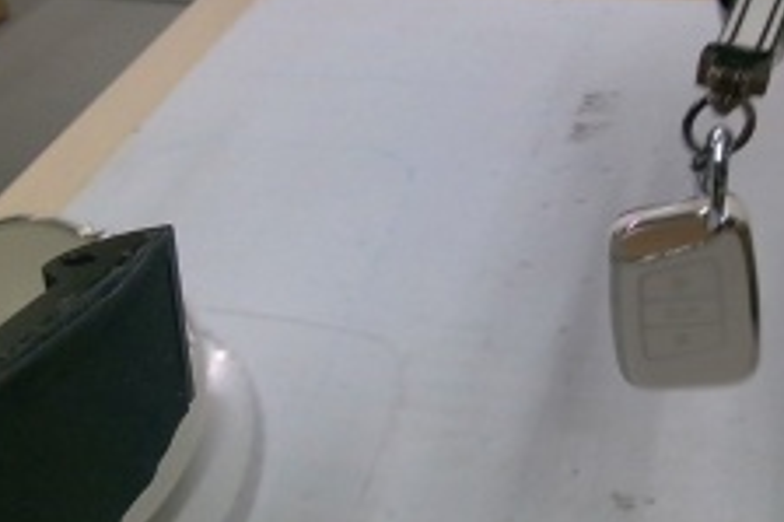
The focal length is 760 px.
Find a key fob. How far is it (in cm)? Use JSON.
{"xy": [687, 313], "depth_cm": 20.6}
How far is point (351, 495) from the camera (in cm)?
29.9
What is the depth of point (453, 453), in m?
0.31
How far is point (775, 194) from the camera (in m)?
0.40
